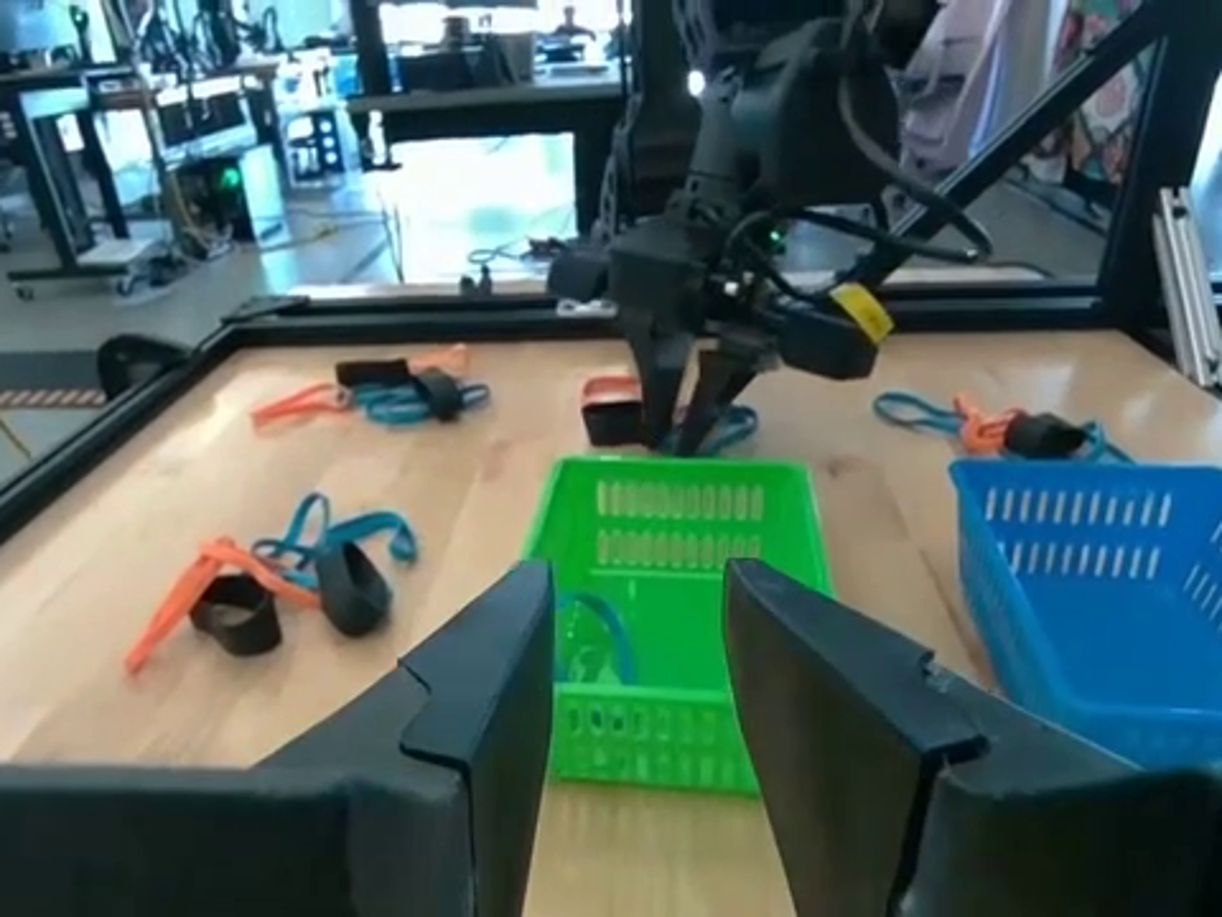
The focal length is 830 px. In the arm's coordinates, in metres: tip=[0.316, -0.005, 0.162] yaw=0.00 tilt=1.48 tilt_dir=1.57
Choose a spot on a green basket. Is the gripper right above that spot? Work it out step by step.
Green basket: pixel (647, 520)
Where the gripper would land: below the picture
Offset right in the picture ≈ 0.020 m
Offset up in the picture ≈ 0.248 m
Picture right, in the arm's axes = (cos(yaw), sin(yaw)) = (cos(0.00), sin(0.00)) = (1.000, 0.000)
Picture up, in the arm's axes = (-sin(yaw), cos(yaw)) = (0.000, 1.000)
Move = offset right * picture right + offset up * picture up = 0.020 * (1.000, 0.000) + 0.248 * (0.000, 1.000) = (0.020, 0.248) m
Target = tip + move = (0.316, -0.005) + (0.020, 0.248) = (0.336, 0.243) m
Length of the move = sqrt(0.020^2 + 0.248^2) = 0.249 m
Lined up (within 0.02 m)? 0.249 >= 0.02, so no
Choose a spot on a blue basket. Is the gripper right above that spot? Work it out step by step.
Blue basket: pixel (1174, 620)
Where the gripper would land: below the picture
Offset right in the picture ≈ 0.235 m
Offset up in the picture ≈ 0.192 m
Picture right, in the arm's axes = (cos(yaw), sin(yaw)) = (cos(0.00), sin(0.00)) = (1.000, 0.000)
Picture up, in the arm's axes = (-sin(yaw), cos(yaw)) = (0.000, 1.000)
Move = offset right * picture right + offset up * picture up = 0.235 * (1.000, 0.000) + 0.192 * (0.000, 1.000) = (0.235, 0.192) m
Target = tip + move = (0.316, -0.005) + (0.235, 0.192) = (0.551, 0.187) m
Length of the move = sqrt(0.235^2 + 0.192^2) = 0.303 m
Lined up (within 0.02 m)? 0.303 >= 0.02, so no
